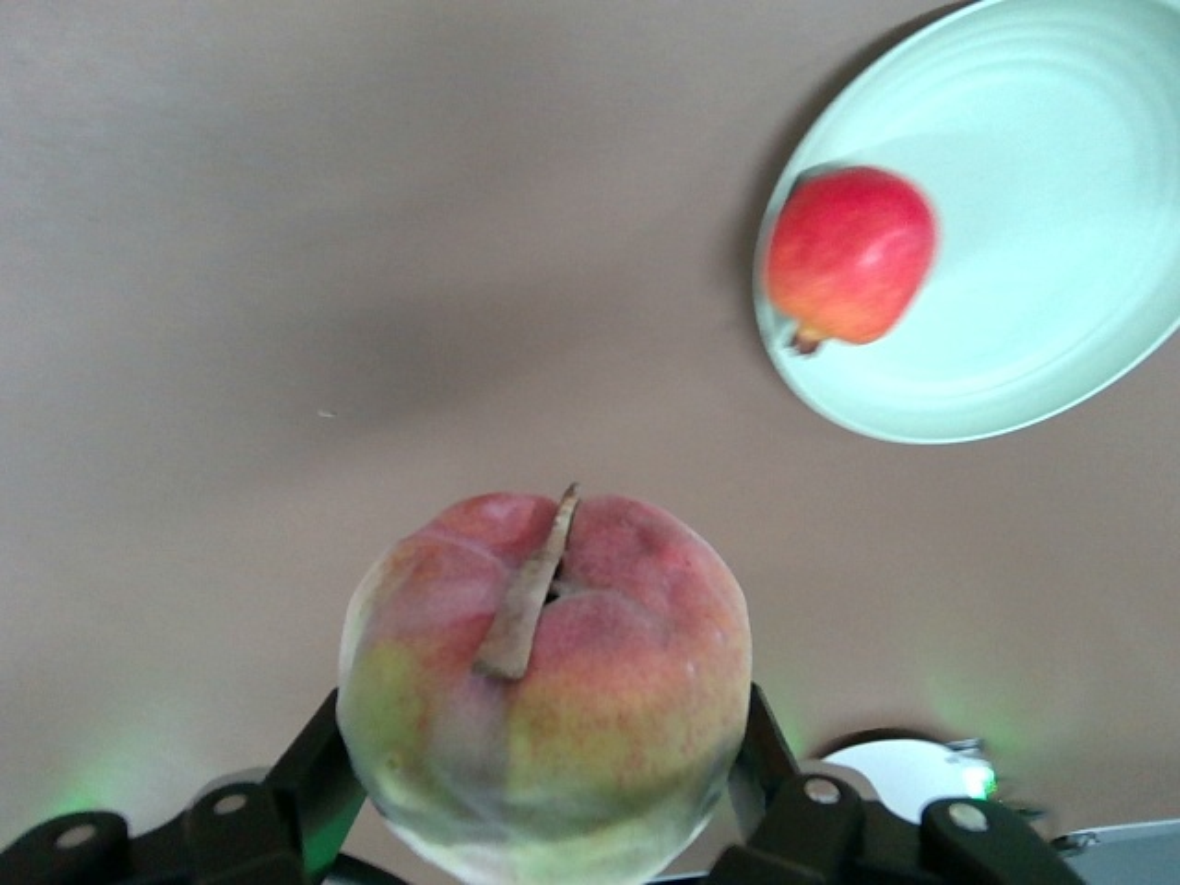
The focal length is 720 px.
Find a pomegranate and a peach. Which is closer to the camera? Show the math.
Pomegranate: at (849, 255), depth ≈ 29.9 cm
Peach: at (548, 673), depth ≈ 11.6 cm
Comparison: 11.6 < 29.9
Answer: peach
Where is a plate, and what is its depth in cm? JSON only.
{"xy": [1051, 222], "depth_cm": 35.3}
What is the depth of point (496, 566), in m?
0.135
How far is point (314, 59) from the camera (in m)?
0.321
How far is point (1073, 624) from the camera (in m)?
0.539
